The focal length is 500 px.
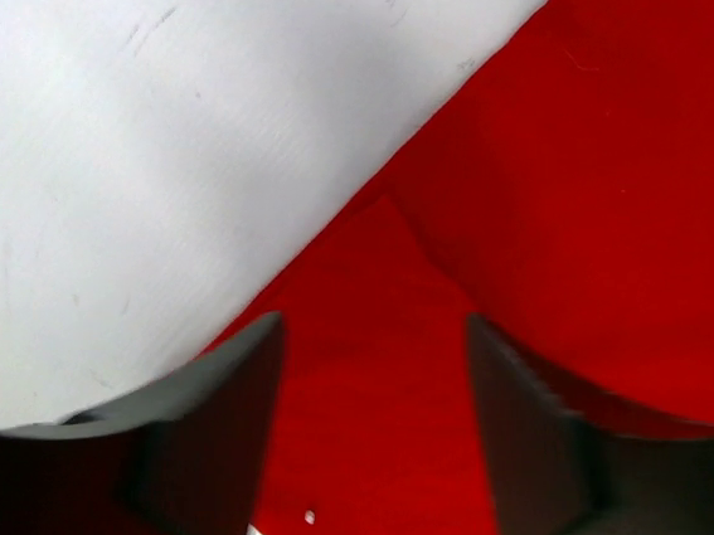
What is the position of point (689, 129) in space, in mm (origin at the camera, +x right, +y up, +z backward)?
(120, 50, -174)

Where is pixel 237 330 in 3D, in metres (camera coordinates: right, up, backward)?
(-0.048, -0.025, -0.197)

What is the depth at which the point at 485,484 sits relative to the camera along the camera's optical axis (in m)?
0.198

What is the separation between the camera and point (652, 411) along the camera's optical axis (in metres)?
0.076

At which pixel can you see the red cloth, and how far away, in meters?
[627,171], 0.177 meters

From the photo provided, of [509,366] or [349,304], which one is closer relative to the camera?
[509,366]

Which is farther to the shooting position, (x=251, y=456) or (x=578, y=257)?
(x=578, y=257)

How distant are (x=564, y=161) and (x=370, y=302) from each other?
0.089 meters

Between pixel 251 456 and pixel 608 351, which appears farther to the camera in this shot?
pixel 608 351

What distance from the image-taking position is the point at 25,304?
0.202 metres

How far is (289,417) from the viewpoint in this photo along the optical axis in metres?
0.200

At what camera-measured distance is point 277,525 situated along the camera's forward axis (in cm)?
20.5

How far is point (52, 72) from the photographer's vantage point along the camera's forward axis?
189 mm

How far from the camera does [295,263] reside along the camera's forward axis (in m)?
0.192

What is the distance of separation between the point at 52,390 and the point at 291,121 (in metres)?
0.147

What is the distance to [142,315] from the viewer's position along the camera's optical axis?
0.652 feet

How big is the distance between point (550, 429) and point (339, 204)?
0.128 m

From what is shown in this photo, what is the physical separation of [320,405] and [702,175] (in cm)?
16.8
